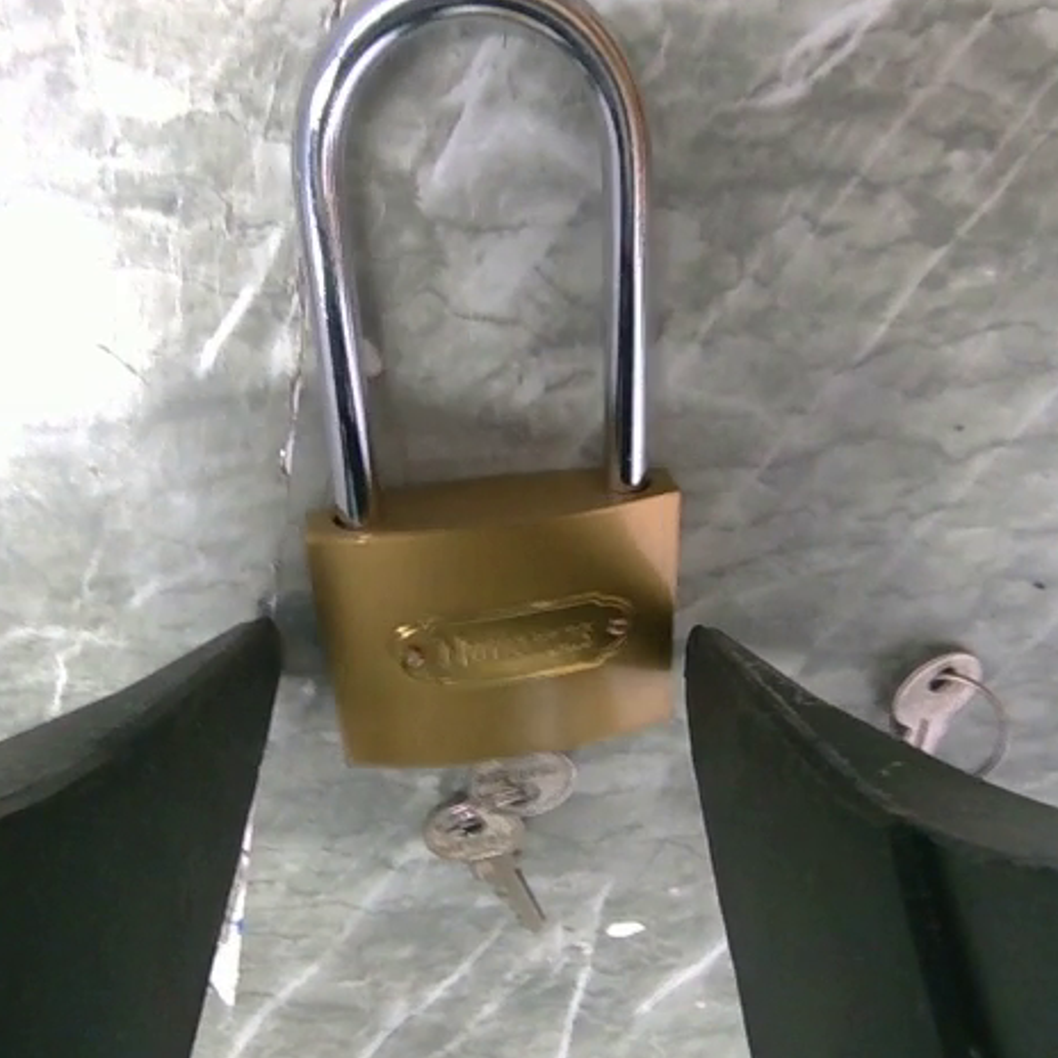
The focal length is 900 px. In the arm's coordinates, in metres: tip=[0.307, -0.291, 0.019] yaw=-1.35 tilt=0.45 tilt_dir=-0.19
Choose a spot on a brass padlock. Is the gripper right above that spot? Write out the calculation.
Brass padlock: pixel (495, 612)
Spot straight below the gripper: (479, 643)
Offset right in the image ≈ 0.001 m
Offset up in the image ≈ 0.011 m
Image right, in the arm's axes = (cos(yaw), sin(yaw)) = (cos(-1.35), sin(-1.35)) = (0.219, -0.976)
Image up, in the arm's axes = (-sin(yaw), cos(yaw)) = (0.976, 0.219)
Move = offset right × image right + offset up × image up = 0.001 × (0.219, -0.976) + 0.011 × (0.976, 0.219) = (0.011, 0.001) m
Target = tip + move = (0.307, -0.291) + (0.011, 0.001) = (0.318, -0.290) m
Length of the move = √(0.011² + 0.001²) = 0.011 m
Lined up (within 0.02 m)? 0.011 < 0.02, so yes
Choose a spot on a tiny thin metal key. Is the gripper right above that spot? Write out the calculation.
Tiny thin metal key: pixel (468, 833)
Spot straight below the gripper: (479, 643)
Offset right in the image ≈ -0.001 m
Offset up in the image ≈ -0.052 m
Image right, in the arm's axes = (cos(yaw), sin(yaw)) = (cos(-1.35), sin(-1.35)) = (0.219, -0.976)
Image up, in the arm's axes = (-sin(yaw), cos(yaw)) = (0.976, 0.219)
Move = offset right × image right + offset up × image up = -0.001 × (0.219, -0.976) + (-0.052) × (0.976, 0.219) = (-0.051, -0.010) m
Target = tip + move = (0.307, -0.291) + (-0.051, -0.010) = (0.256, -0.301) m
Length of the move = √((-0.051)² + (-0.010)²) = 0.052 m
Lined up (within 0.02 m)? 0.052 ≥ 0.02, so no
